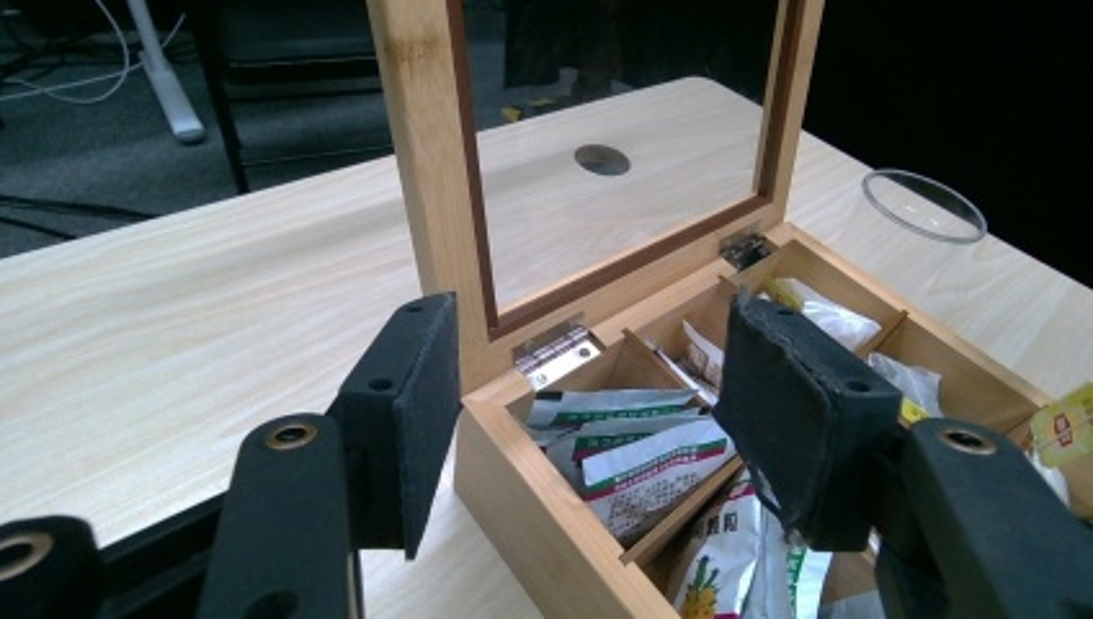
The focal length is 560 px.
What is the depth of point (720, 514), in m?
0.207
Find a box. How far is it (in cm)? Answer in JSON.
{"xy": [676, 145], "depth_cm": 25.2}
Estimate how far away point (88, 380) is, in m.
0.272
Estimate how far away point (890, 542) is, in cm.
6.8
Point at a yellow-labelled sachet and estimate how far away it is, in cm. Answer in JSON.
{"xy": [1063, 419], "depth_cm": 24.2}
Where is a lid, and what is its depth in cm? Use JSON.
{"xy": [576, 202], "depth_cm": 22.4}
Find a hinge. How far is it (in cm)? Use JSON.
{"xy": [560, 349], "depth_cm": 23.4}
